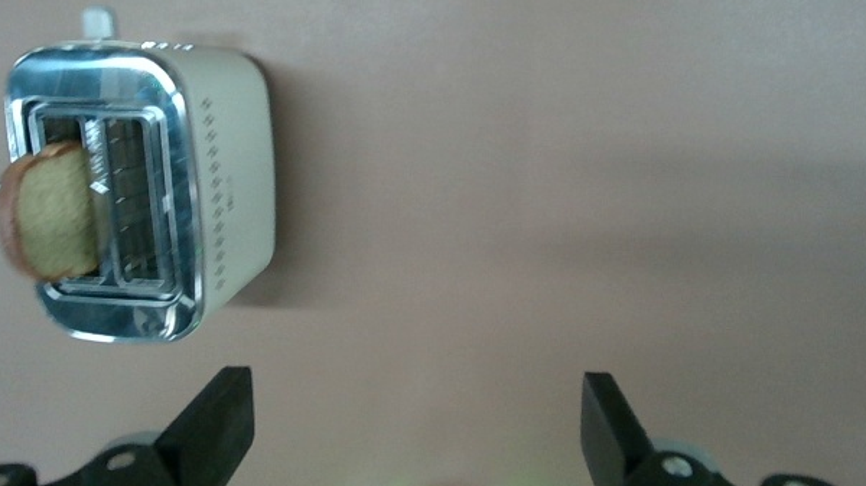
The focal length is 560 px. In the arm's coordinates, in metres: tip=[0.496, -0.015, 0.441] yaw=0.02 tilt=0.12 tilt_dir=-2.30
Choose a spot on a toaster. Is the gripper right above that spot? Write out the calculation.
Toaster: at (168, 118)
Spot straight below the gripper: (477, 176)
Error right in the picture ~ -0.230 m
Error up in the picture ~ 0.074 m
Picture right, in the arm's axes = (cos(yaw), sin(yaw)) = (cos(0.02), sin(0.02)) = (1.000, 0.020)
Picture up, in the arm's axes = (-sin(yaw), cos(yaw)) = (-0.020, 1.000)
Move = error right * picture right + error up * picture up = -0.230 * (1.000, 0.020) + 0.074 * (-0.020, 1.000) = (-0.231, 0.069) m
New position = tip + move = (0.496, -0.015) + (-0.231, 0.069) = (0.265, 0.054) m
Distance to move = sqrt((-0.231)**2 + 0.069**2) = 0.241 m
Lined up (within 0.02 m)? 0.241 >= 0.02, so no
